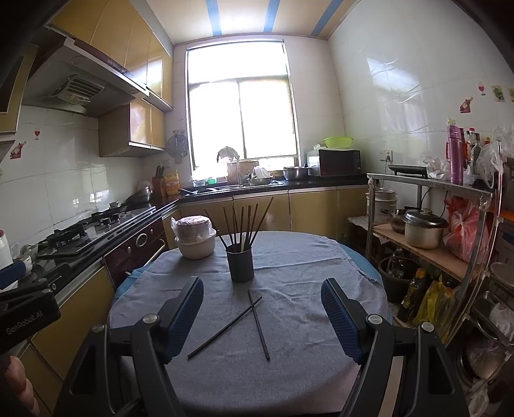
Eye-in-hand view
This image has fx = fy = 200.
**How long is the dark cup at (x=240, y=261) in reality, in centimeters?**
Roughly 12.3 centimetres.

**Which lies at a shorter distance from the camera: the chopstick at (x=204, y=345) or the dark cup at (x=240, y=261)?**
The chopstick.

**Compared to 4 centimetres, is the dark cup at (x=240, y=261) wider? Return a boolean.**
True

